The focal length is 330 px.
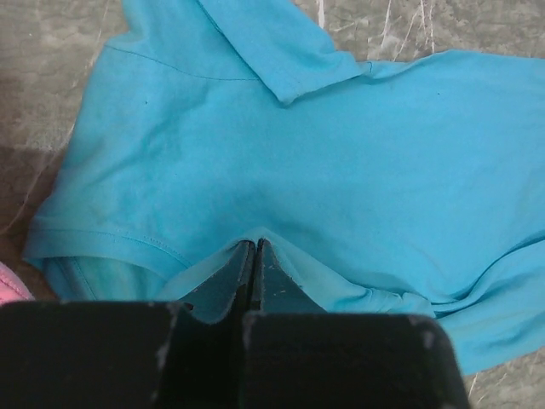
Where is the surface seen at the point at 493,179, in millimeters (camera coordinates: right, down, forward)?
(216, -27, 320)

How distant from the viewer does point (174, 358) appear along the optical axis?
0.04 metres

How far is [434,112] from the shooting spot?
0.969 ft

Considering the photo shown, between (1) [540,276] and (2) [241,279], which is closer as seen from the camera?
(2) [241,279]

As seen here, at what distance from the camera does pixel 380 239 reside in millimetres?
283

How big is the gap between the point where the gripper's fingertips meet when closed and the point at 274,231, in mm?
104

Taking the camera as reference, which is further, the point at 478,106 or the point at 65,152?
the point at 478,106

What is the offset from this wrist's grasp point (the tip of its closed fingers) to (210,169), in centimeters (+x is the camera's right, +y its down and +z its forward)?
(-3.7, -4.4, 8.8)

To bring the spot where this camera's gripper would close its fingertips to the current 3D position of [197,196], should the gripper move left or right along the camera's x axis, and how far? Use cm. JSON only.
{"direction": "left", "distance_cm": 4.6}

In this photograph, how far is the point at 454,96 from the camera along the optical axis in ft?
0.99

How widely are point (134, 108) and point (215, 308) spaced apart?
17.2 centimetres

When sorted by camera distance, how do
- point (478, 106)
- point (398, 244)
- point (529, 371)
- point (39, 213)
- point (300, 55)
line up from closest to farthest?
point (39, 213) → point (300, 55) → point (398, 244) → point (478, 106) → point (529, 371)

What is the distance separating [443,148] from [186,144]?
0.742ft

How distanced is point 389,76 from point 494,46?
127mm

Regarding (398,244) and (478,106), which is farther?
(478,106)

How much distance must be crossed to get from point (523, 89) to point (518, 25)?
0.201ft

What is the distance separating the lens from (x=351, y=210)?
0.898ft

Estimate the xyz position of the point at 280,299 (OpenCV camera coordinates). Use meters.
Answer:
(0.002, 0.023, 0.082)

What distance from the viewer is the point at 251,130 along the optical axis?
0.801 ft

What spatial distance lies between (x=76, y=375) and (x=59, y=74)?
0.770ft

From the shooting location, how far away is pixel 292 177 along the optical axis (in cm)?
25.7

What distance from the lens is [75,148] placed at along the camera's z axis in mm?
207

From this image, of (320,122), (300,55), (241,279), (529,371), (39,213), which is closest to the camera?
(241,279)

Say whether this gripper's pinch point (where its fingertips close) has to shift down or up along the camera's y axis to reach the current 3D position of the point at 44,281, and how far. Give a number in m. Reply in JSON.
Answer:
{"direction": "down", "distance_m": 0.030}

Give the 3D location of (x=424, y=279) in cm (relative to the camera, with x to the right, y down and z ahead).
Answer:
(13.9, 6.6, 30.0)

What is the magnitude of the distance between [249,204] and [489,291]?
0.25 m

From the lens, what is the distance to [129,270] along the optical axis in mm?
219
